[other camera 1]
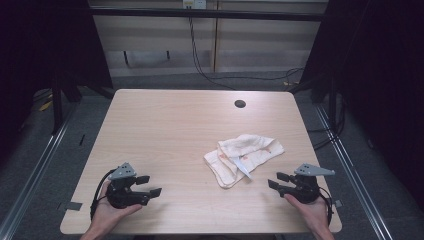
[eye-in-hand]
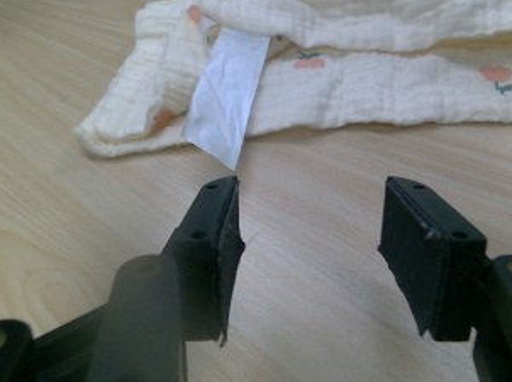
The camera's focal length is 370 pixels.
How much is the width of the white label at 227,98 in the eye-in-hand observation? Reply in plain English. That'd be about 0.028 m.
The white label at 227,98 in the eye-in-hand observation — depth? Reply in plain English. 0.184 m, roughly.
